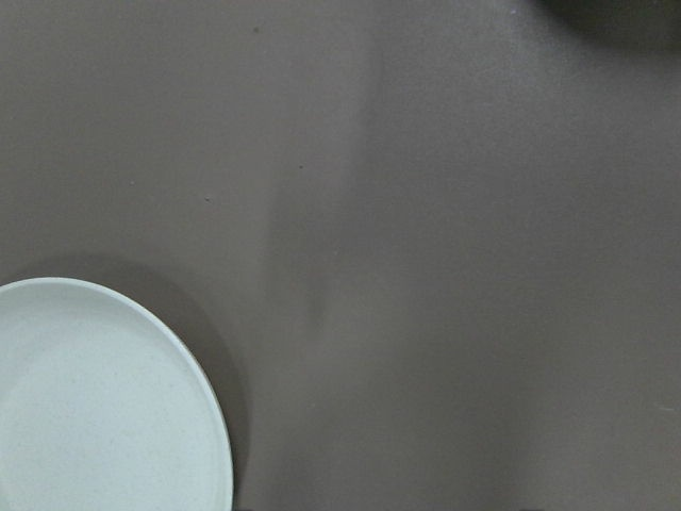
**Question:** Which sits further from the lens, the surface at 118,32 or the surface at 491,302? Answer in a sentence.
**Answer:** The surface at 118,32 lies farther out.

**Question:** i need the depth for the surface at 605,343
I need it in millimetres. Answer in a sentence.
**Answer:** The surface at 605,343 sits about 231 mm away.

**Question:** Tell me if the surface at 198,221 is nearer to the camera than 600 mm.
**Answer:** yep

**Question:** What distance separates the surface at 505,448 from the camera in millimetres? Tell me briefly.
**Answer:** Estimated at 240 mm.

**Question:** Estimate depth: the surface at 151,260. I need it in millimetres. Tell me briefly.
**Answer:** Close to 278 mm.

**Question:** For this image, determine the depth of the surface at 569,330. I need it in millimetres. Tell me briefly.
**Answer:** Somewhere near 234 mm.

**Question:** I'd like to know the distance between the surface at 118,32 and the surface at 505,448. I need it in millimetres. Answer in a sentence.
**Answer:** It's about 306 mm.

